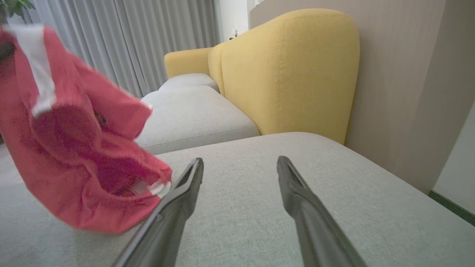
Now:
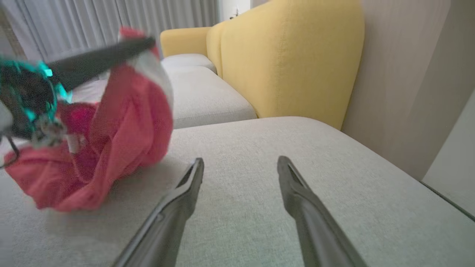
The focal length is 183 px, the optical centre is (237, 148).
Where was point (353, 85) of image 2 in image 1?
[352, 98]
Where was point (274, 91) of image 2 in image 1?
[274, 107]
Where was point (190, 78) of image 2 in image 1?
[193, 98]
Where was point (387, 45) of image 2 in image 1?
[384, 58]
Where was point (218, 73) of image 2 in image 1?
[220, 91]
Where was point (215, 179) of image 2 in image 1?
[217, 202]
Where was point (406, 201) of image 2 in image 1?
[414, 219]
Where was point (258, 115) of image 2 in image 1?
[261, 132]
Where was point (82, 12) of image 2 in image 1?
[90, 39]
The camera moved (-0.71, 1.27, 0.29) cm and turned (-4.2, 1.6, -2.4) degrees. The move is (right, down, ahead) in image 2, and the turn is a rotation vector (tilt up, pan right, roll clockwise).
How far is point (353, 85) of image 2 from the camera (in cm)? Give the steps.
Same point in image 1: (352, 98)
Lens distortion: small
With the camera's turn undone = (352, 98) rotated by (4.2, -1.6, 2.4) degrees = (350, 89)
Parallax in y = 89 − 85 = 4 px, too small to triangulate
Depth by eye ≈ 61.3 cm
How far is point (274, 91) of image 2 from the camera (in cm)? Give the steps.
Same point in image 1: (274, 107)
Lens distortion: small
With the camera's turn undone = (274, 107) rotated by (4.2, -1.6, 2.4) degrees = (271, 94)
Parallax in x = 271 − 274 = -3 px, too small to triangulate
Depth by eye ≈ 59.7 cm
